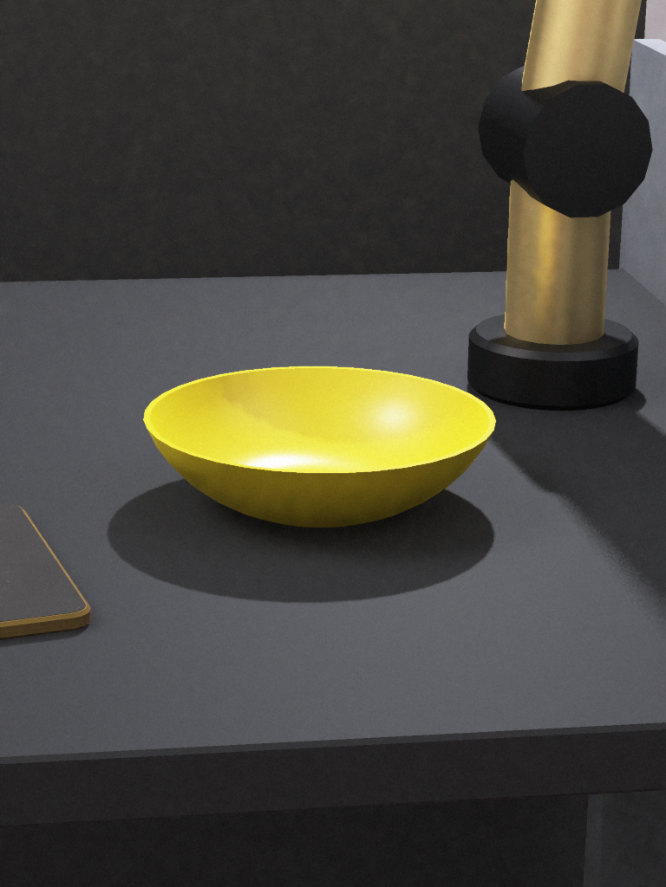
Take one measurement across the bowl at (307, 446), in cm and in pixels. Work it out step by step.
True span: about 15.9 cm
Edge pixels: (157, 446), (484, 446)
Span in pixels = 484 - 157 = 327 px
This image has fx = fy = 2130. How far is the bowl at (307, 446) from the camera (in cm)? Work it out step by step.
Depth = focal length * true span / span in pixels = 2130 * 15.9 / 327 = 103.6 cm
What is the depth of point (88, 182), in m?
1.539
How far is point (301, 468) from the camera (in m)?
1.116
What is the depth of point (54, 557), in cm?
97.9
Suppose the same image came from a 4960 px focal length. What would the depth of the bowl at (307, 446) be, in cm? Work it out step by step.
Depth = focal length * true span / span in pixels = 4960 * 15.9 / 327 = 241.2 cm
